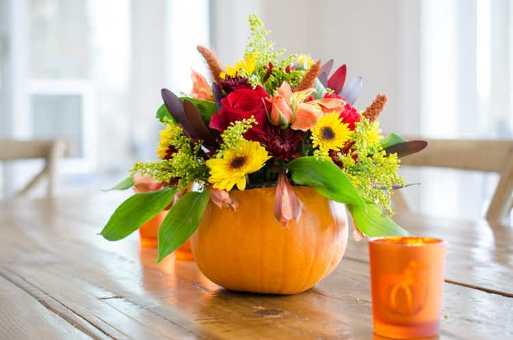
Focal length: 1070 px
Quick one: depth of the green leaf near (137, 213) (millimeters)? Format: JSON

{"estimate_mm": 1092}

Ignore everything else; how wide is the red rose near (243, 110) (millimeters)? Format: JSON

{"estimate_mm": 58}

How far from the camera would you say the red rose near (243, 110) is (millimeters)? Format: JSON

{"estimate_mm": 1034}

